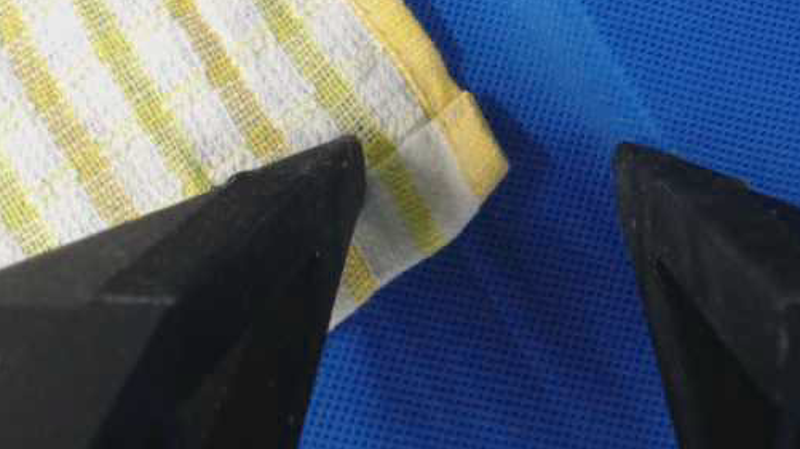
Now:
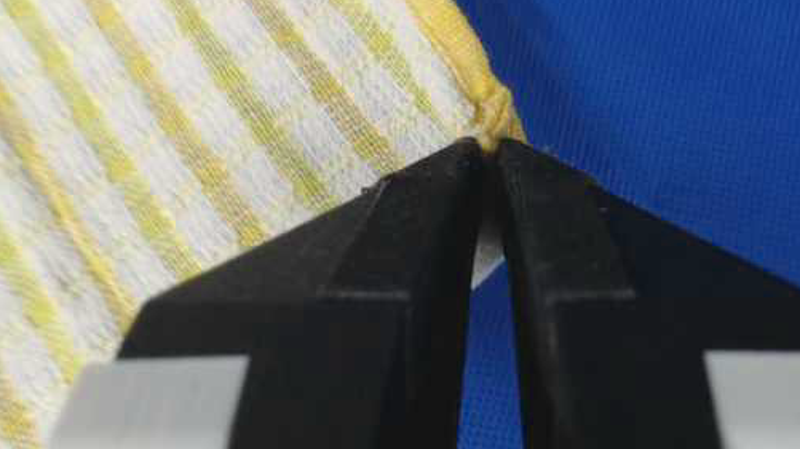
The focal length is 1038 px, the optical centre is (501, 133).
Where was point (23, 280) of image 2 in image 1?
out of view
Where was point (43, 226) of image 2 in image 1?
out of view
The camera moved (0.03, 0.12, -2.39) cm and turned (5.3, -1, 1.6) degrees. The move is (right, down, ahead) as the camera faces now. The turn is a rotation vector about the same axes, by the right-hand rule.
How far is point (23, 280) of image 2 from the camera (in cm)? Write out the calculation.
Same point in image 1: out of view, so can't triangulate
Depth by eye ~ 18.0 cm
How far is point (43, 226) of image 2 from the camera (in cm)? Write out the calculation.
Same point in image 1: out of view, so can't triangulate
Depth by eye ~ 18.2 cm
